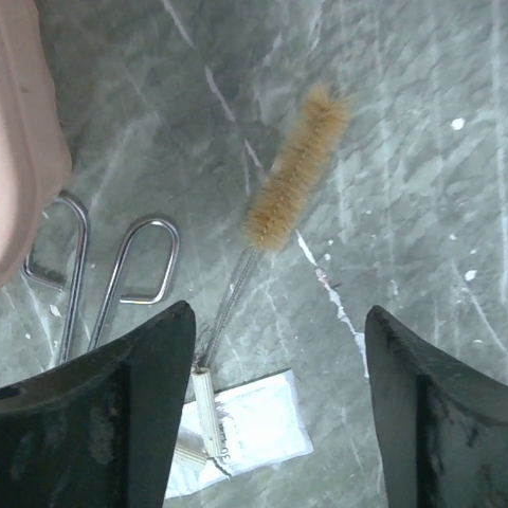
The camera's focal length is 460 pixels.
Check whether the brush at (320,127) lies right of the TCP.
Yes.
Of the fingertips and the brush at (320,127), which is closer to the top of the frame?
The brush at (320,127).
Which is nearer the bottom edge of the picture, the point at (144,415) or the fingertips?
The point at (144,415).
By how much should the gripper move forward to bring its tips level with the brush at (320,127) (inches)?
5.4
